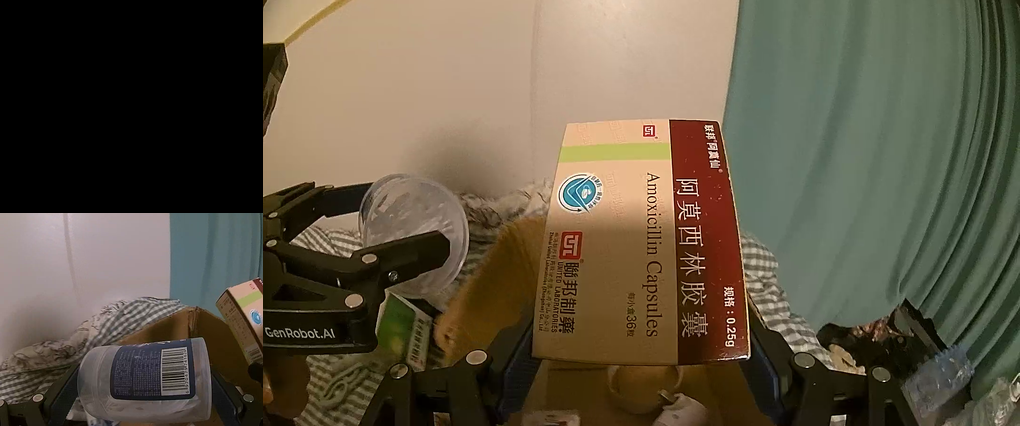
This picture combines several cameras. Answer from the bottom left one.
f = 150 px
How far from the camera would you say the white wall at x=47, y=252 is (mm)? 282
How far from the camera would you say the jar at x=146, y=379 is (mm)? 76
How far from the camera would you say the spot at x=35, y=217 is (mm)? 227
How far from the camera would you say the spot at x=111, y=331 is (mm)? 365
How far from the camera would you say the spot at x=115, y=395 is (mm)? 78
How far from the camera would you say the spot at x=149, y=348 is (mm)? 91
